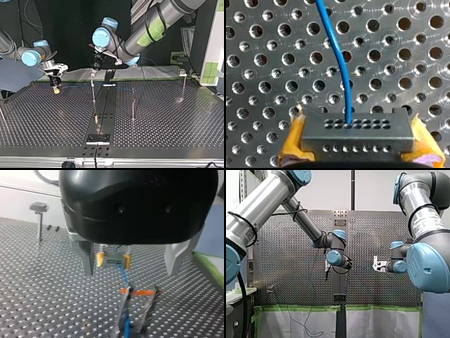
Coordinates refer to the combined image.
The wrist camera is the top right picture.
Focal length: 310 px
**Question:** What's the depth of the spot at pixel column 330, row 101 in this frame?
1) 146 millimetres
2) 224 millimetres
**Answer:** 2

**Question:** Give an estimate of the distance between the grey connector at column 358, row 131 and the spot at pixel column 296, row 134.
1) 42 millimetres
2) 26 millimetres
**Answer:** 2

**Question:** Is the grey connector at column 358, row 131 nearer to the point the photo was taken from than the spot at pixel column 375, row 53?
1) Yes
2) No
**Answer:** 1

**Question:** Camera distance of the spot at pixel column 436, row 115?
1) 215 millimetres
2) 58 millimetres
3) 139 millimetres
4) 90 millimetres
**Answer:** 1

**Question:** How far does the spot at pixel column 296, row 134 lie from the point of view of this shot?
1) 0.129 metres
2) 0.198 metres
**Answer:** 1

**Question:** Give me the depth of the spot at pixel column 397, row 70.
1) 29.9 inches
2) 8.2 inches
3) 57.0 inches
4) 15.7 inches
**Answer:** 2

